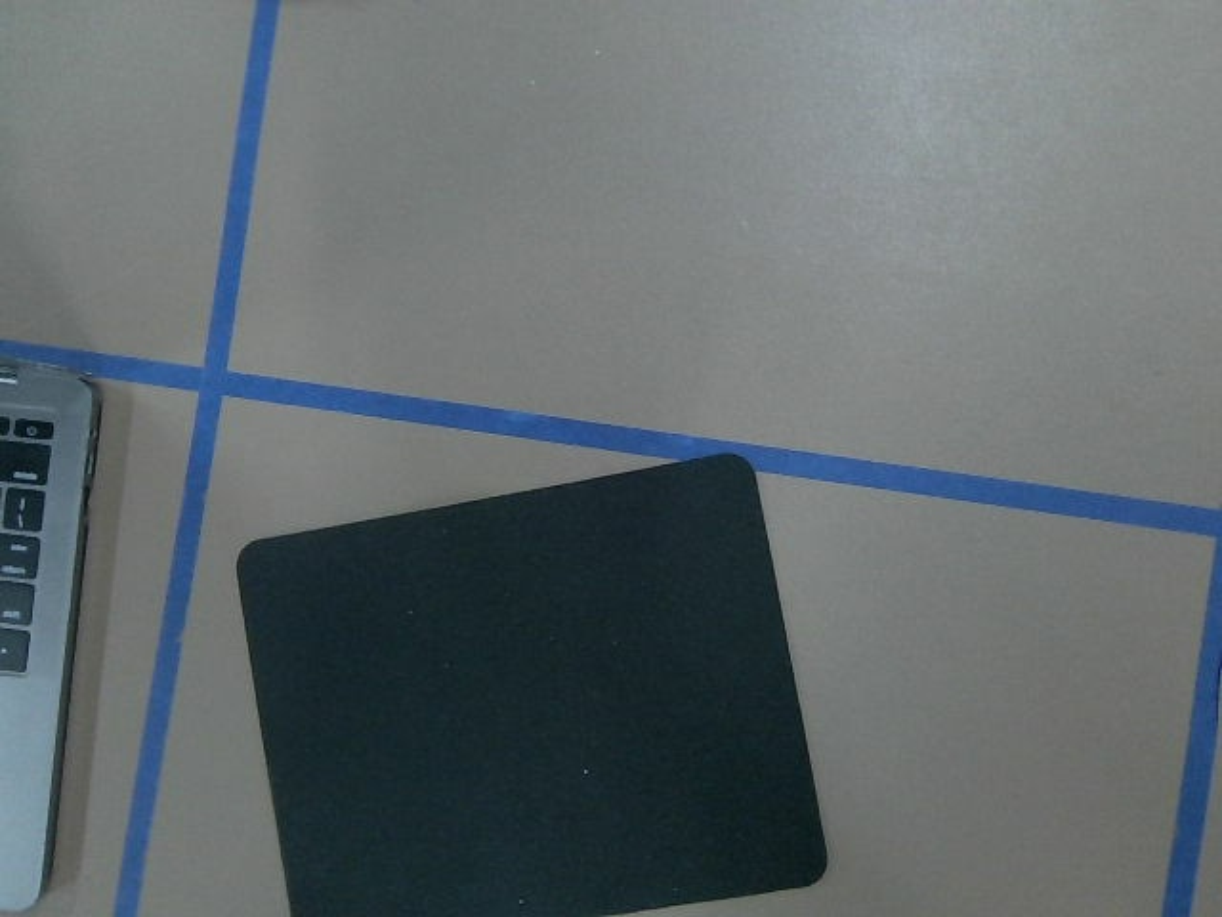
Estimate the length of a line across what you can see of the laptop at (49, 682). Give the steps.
Actual size ≈ 20.5 cm
Opposite edges: (49, 367), (49, 875)
Size in pixels = 875 − 367 = 508 px
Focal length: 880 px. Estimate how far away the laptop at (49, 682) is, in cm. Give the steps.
Depth = focal length × actual size ÷ size in pixels = 880 × 20.5 ÷ 508 = 35.5 cm
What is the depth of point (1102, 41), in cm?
33.0
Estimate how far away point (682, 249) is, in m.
0.342
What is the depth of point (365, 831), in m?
0.344
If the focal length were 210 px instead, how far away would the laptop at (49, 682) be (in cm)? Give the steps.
Depth = focal length × actual size ÷ size in pixels = 210 × 20.5 ÷ 508 = 8.5 cm
